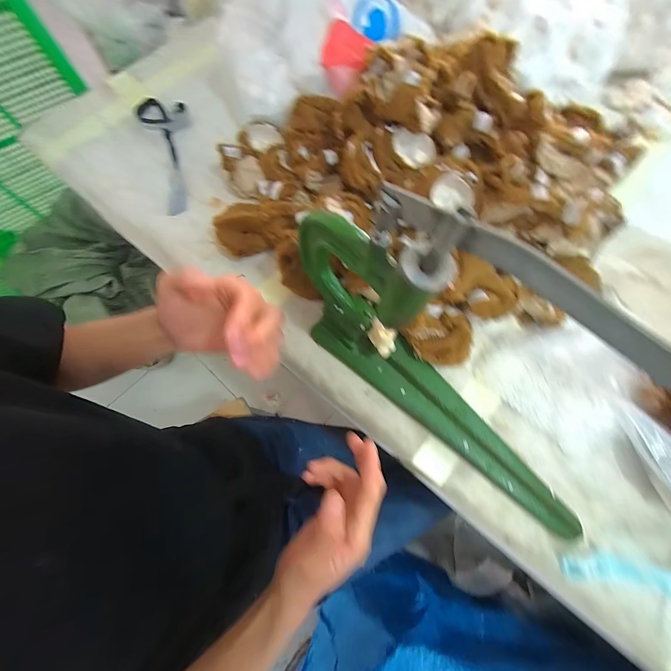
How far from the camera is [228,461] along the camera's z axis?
425 mm

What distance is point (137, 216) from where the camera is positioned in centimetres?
45.4

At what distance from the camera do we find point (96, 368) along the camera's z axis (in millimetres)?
348

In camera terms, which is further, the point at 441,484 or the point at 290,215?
the point at 290,215

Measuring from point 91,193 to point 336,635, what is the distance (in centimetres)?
92.4

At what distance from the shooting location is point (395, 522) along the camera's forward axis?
49.6 cm

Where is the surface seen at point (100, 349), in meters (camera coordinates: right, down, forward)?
(-0.253, 0.015, 0.325)

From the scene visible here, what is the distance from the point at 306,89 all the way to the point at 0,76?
942 mm

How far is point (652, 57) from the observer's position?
52.3 centimetres

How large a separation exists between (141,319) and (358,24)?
49.6cm

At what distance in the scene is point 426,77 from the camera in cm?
35.9

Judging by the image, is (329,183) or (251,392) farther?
(251,392)

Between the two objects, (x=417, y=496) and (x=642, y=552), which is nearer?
(x=642, y=552)

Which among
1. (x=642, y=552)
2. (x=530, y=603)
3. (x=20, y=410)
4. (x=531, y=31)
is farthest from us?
(x=530, y=603)

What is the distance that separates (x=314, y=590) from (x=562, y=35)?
76.5 cm

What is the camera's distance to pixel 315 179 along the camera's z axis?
43.5cm

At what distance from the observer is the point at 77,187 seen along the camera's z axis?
46.9cm

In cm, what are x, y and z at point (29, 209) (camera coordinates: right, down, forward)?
(-107.4, -44.4, 105.9)

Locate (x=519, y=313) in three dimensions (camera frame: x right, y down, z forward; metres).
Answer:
(0.266, -0.032, 0.436)

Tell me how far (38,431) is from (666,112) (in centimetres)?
100.2

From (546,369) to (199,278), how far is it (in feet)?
1.422

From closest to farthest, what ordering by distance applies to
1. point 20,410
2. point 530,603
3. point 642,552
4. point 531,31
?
point 20,410 < point 642,552 < point 531,31 < point 530,603

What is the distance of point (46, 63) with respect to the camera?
811 millimetres
